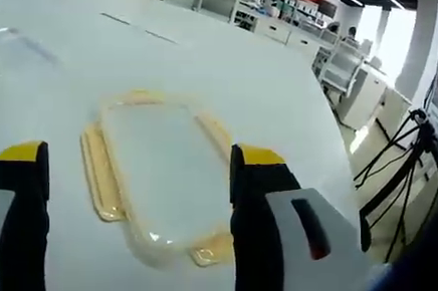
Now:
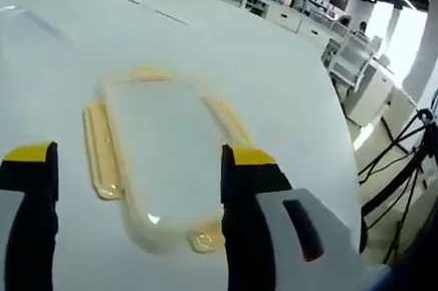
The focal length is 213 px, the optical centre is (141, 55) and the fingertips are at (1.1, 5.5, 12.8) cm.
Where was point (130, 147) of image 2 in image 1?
[128, 169]
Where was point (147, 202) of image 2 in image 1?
[148, 221]
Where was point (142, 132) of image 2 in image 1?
[139, 155]
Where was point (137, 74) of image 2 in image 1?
[132, 98]
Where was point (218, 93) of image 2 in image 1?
[211, 113]
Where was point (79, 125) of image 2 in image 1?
[77, 151]
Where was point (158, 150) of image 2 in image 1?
[155, 171]
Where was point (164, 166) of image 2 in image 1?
[162, 186]
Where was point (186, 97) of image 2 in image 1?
[180, 119]
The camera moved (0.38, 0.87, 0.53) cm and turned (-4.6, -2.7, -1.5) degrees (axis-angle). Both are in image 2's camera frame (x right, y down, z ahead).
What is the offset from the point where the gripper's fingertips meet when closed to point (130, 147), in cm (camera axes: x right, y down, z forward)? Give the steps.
Same point in image 1: (128, 169)
Lens distortion: too large to triangulate
Depth by eye ~ 18.9 cm
Right of the camera ~ -1.1 cm
Down from the camera ~ 8.7 cm
From the fingertips = (right, down, depth) - fingertips = (-1.1, 8.7, 18.9) - (1.1, 5.5, 12.8) = (-2.2, 3.2, 6.1) cm
Between the fingers? no
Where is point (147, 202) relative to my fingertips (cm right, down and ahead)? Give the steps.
Same point in image 1: (148, 221)
Lens distortion: too large to triangulate
Depth by eye ~ 14.0 cm
Right of the camera ~ 0.5 cm
Down from the camera ~ 11.8 cm
From the fingertips = (right, down, depth) - fingertips = (0.5, 11.8, 14.0) - (1.1, 5.5, 12.8) = (-0.6, 6.3, 1.2) cm
Between the fingers? no
